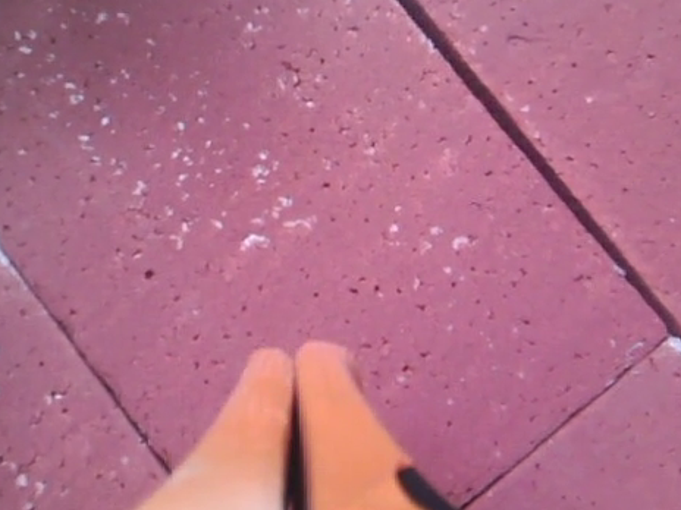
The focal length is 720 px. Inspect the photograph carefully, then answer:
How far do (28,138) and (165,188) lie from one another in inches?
1.45

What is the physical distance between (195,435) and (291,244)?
52 mm

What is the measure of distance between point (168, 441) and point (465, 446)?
2.84 inches

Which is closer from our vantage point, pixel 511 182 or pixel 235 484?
pixel 235 484

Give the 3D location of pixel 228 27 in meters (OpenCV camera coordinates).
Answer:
(-0.029, -0.059, 0.183)

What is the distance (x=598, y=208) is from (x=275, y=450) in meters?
0.131

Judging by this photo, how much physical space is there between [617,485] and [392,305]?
69 millimetres

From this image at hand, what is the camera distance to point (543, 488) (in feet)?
0.601

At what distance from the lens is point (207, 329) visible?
0.178 metres

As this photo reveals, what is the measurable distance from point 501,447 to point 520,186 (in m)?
0.065

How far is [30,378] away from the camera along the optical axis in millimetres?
174

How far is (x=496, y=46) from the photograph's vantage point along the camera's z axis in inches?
7.42

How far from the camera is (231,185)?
0.594 ft

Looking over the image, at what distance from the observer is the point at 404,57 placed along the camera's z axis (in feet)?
0.611

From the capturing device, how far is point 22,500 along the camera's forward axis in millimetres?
173

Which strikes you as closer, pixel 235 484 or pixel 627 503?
pixel 235 484

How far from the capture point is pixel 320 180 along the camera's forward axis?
0.600 ft

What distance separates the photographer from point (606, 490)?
0.184m

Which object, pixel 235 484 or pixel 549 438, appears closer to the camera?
pixel 235 484

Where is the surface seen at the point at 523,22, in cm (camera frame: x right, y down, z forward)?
(4.8, -6.1, 18.9)

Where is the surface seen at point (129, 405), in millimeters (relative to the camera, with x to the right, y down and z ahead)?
(-51, 36, 176)
